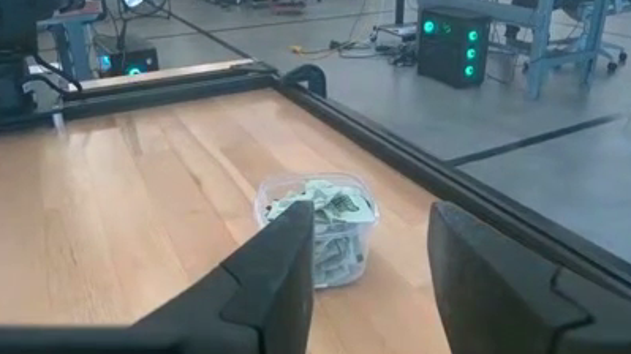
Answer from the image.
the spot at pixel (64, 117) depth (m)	0.68
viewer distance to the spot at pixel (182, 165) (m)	0.56
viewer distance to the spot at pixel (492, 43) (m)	3.93
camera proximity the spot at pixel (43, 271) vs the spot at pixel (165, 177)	spot at pixel (43, 271)
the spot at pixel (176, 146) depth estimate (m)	0.61
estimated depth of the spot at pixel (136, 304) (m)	0.36
